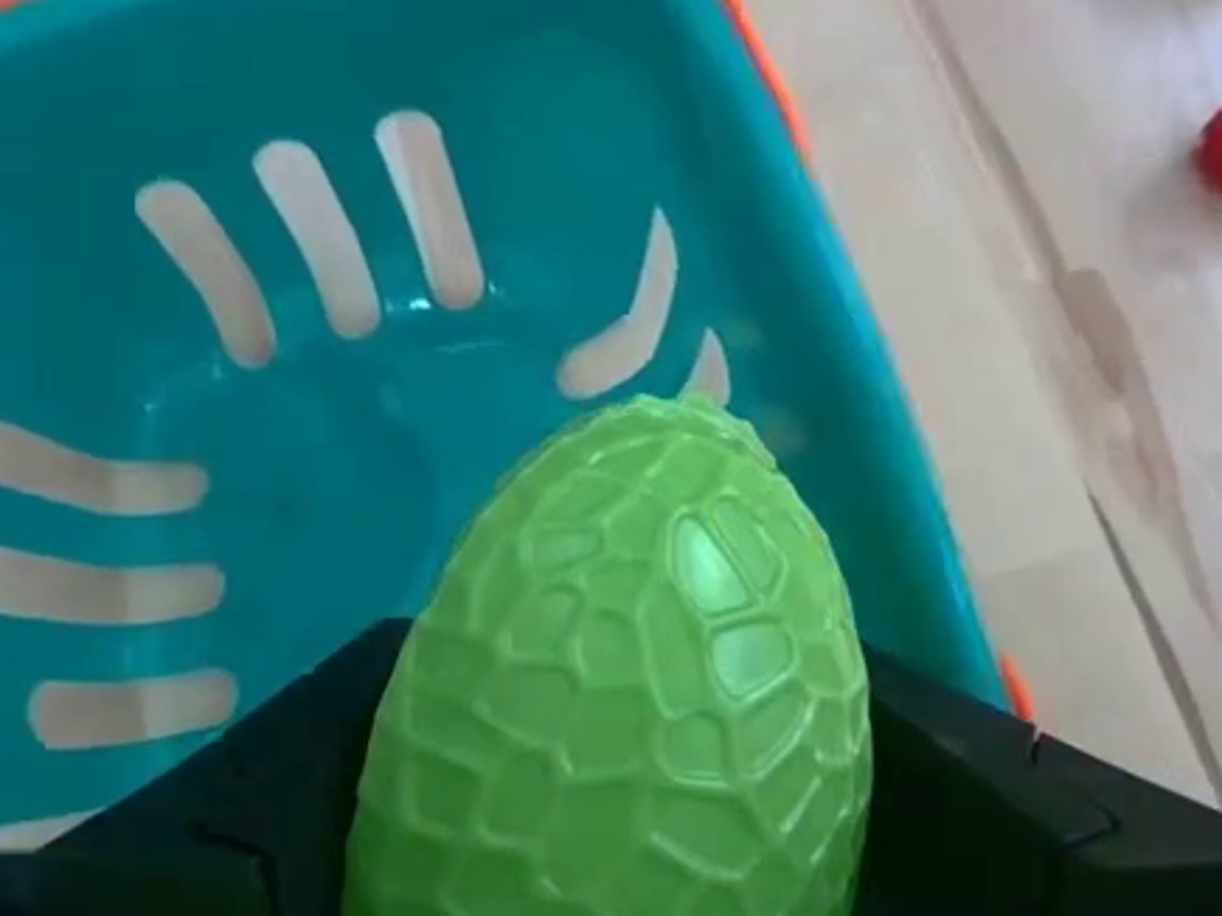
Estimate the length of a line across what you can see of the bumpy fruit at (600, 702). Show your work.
True span ~ 4.2 cm
Endpoints: (383, 702), (869, 702)
Span in pixels = 869 - 383 = 486 px
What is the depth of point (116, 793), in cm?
18.9
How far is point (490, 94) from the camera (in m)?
0.181
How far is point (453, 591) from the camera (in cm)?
8.0
